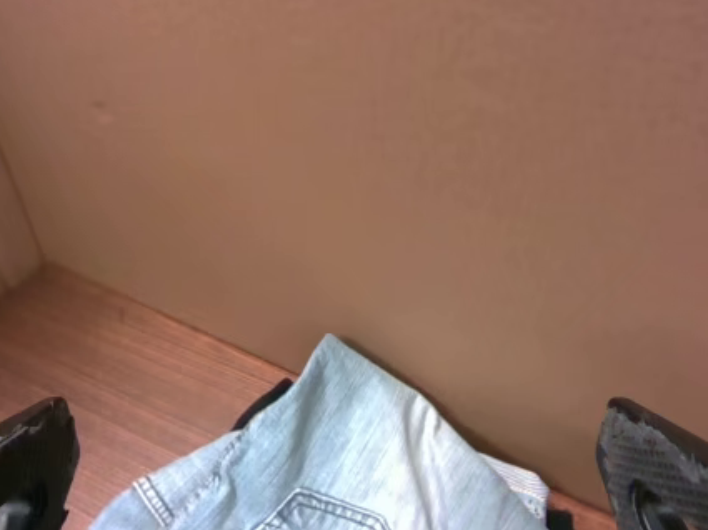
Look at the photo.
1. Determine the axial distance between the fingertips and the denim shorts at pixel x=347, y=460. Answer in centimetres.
20.8
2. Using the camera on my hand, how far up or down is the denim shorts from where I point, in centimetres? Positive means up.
-24.6
